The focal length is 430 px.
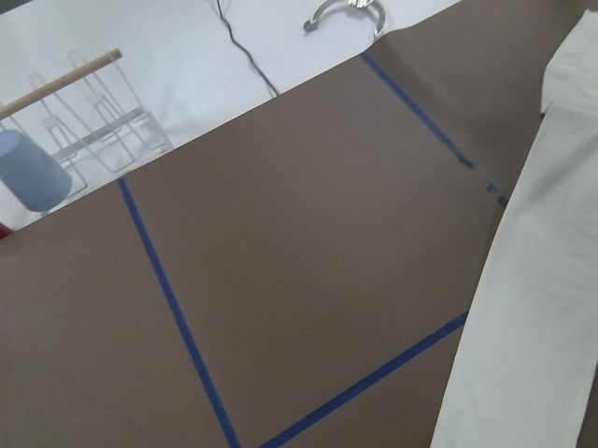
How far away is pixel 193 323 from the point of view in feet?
1.654

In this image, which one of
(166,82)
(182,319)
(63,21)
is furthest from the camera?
(63,21)

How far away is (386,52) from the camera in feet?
2.366

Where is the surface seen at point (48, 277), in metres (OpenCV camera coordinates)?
(-0.316, 0.064, 0.546)

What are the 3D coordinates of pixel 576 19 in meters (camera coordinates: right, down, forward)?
(0.475, -0.356, 0.739)

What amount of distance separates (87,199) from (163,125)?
0.202 metres

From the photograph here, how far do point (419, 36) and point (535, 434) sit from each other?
61.3cm

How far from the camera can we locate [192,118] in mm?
741

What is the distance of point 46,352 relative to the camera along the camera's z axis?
19.56 inches

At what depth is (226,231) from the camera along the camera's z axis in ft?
1.852

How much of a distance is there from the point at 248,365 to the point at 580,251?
16.29 inches

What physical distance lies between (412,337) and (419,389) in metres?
0.055

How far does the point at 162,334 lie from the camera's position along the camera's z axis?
50.0cm

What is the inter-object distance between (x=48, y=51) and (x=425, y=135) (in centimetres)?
73.6

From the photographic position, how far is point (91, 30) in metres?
0.866

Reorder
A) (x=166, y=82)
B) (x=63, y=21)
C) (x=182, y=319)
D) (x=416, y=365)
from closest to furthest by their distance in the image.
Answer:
1. (x=416, y=365)
2. (x=182, y=319)
3. (x=166, y=82)
4. (x=63, y=21)

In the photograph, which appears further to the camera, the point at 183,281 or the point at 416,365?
the point at 183,281

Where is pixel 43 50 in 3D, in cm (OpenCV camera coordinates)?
(-50.0, -34.3, 84.4)

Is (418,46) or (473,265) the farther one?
(418,46)

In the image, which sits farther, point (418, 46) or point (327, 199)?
point (418, 46)

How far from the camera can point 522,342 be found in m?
0.469

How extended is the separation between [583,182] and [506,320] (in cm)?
23.2

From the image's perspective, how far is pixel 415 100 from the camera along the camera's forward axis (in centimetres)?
66.2
